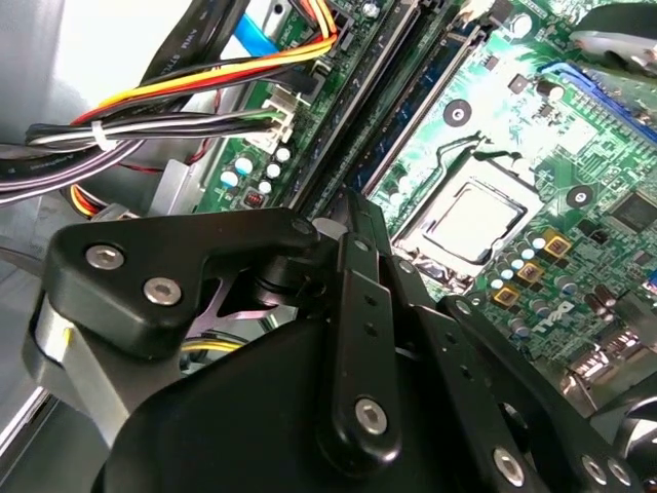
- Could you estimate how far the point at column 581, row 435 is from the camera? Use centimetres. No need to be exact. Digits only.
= 9
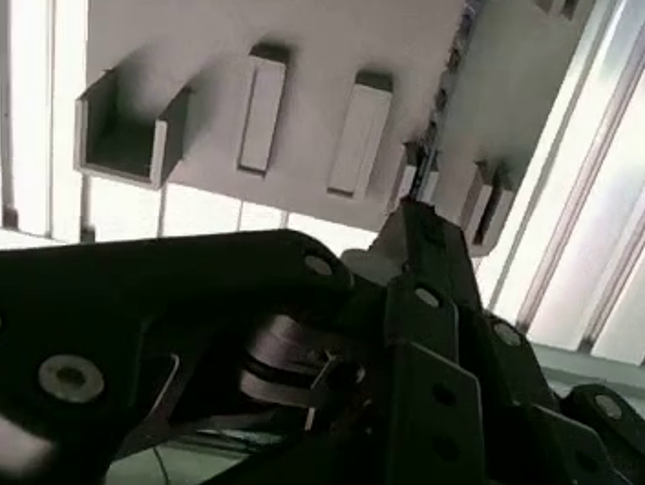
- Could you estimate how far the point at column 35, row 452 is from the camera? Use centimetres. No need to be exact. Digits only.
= 7
